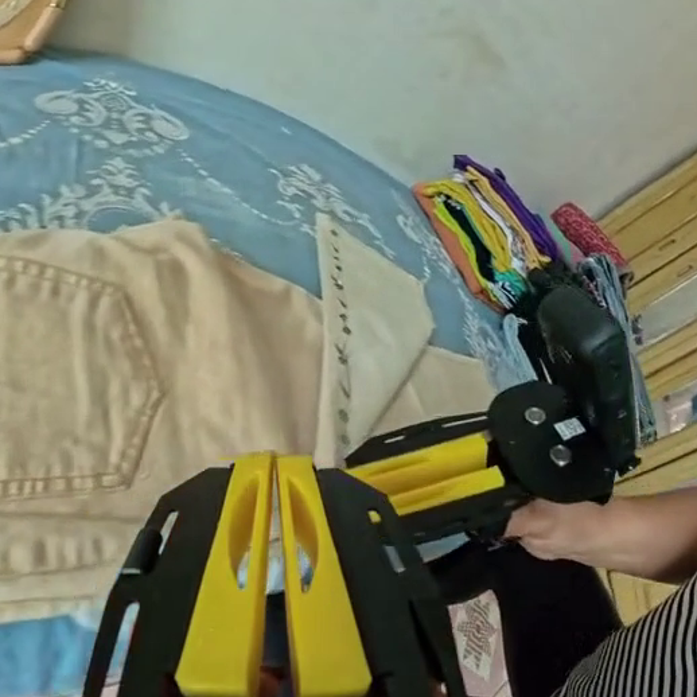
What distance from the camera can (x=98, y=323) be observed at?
248 millimetres

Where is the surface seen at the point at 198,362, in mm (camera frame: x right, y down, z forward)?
(-119, 7, 292)

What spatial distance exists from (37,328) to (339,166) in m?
0.85

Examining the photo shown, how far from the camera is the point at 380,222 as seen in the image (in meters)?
0.86

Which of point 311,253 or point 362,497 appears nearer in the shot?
point 362,497

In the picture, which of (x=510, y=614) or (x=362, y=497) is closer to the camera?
(x=362, y=497)

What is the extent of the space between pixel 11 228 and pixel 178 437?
0.850 feet

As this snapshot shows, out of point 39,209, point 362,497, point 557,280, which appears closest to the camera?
point 362,497

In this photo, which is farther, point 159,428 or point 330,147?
point 330,147

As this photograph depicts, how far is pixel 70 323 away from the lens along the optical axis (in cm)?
23.2

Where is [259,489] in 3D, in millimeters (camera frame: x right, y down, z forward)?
(-25, 39, 99)

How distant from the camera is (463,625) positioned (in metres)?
1.11

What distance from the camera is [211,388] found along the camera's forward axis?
28.8cm

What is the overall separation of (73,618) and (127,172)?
0.48 m

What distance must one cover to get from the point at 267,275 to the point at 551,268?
31.07 inches

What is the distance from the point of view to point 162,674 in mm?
42

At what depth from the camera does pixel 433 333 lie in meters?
0.69

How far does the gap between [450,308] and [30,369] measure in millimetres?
775

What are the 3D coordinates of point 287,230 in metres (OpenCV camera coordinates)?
(-0.083, -0.175, 0.557)

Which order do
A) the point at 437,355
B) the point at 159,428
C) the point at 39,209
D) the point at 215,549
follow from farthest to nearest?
1. the point at 437,355
2. the point at 39,209
3. the point at 159,428
4. the point at 215,549

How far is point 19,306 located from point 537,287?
41.15 inches

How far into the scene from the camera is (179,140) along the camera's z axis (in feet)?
1.75

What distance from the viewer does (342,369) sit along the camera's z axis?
436mm
